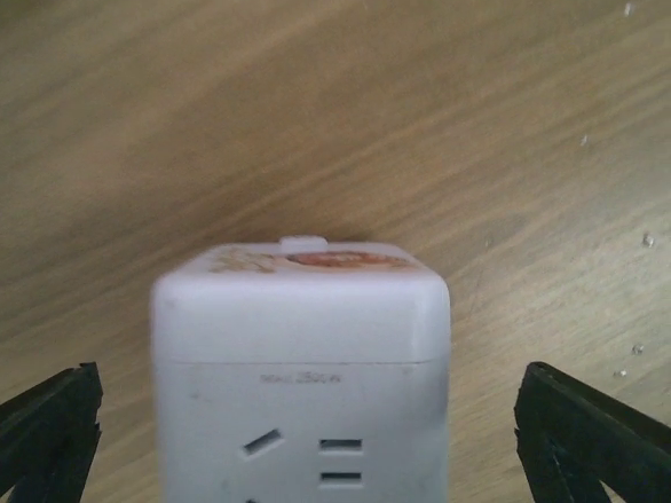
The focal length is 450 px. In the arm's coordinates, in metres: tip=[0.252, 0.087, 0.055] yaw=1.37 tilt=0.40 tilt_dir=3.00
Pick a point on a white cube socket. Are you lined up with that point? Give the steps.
White cube socket: at (299, 354)
Where the gripper would land: (306, 394)
Offset right in the image ≈ -0.001 m
Offset up in the image ≈ 0.014 m
Image right, in the arm's axes = (cos(yaw), sin(yaw)) = (cos(1.37), sin(1.37)) = (0.199, 0.980)
Image up, in the arm's axes = (-sin(yaw), cos(yaw)) = (-0.980, 0.199)
Move = offset right × image right + offset up × image up = -0.001 × (0.199, 0.980) + 0.014 × (-0.980, 0.199) = (-0.014, 0.002) m
Target = tip + move = (0.252, 0.087) + (-0.014, 0.002) = (0.238, 0.089) m
Length of the move = √((-0.014)² + 0.002²) = 0.014 m
Lined up (within 0.02 m)? 0.014 < 0.02, so yes
